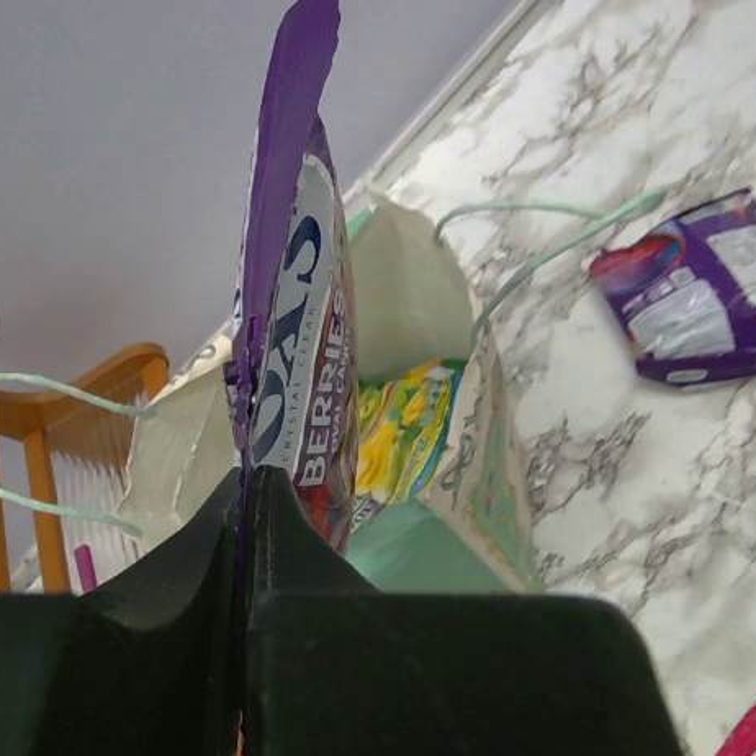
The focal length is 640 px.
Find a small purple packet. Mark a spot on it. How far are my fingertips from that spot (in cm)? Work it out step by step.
Where the fingertips would meet: pixel (254, 481), depth ≈ 14.9 cm
Small purple packet: pixel (702, 295), depth ≈ 43.5 cm
Forward = object depth − fingertip depth = 43.5 − 14.9 = 28.6 cm
Right of the fingertips ≈ 29.2 cm
Down from the fingertips ≈ -9.1 cm
Total distance = √(forward² + right² + down²) = √(28.6² + 29.2² + (-9.1)²) = 41.9 cm
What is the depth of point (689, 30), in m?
0.548
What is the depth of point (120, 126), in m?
0.483
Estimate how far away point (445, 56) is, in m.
0.635
